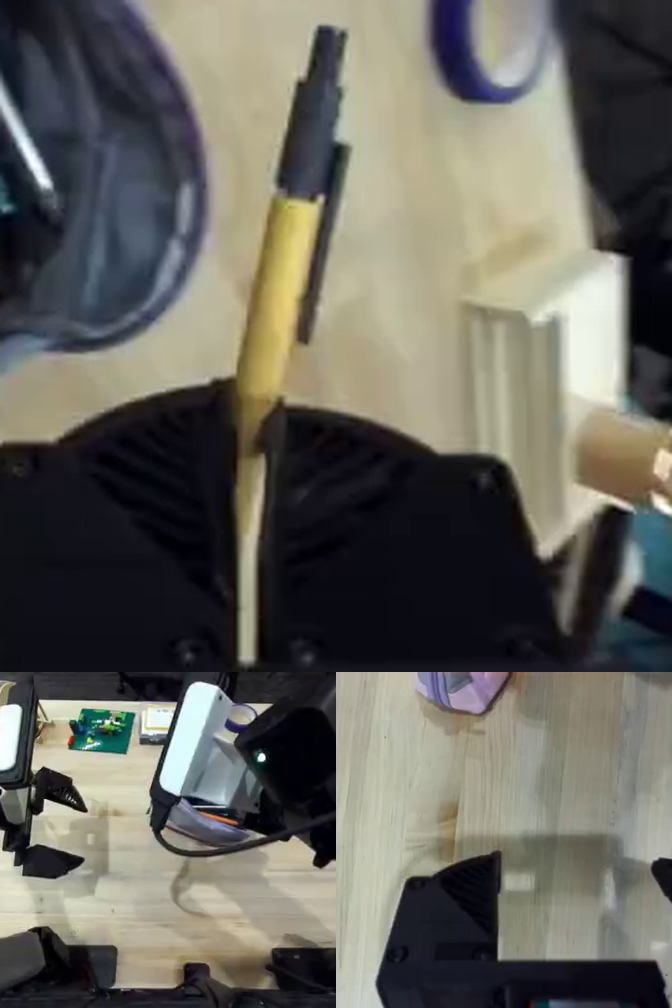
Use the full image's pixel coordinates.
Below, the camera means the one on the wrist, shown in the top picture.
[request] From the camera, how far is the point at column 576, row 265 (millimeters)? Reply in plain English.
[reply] The distance from the camera to the point at column 576, row 265 is 641 mm.
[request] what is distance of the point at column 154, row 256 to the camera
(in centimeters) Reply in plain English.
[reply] Looking through the camera, the point at column 154, row 256 is about 30.4 cm away.
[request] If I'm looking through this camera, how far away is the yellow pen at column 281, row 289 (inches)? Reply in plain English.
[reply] The z-distance from the camera to the yellow pen at column 281, row 289 is 6.8 in.
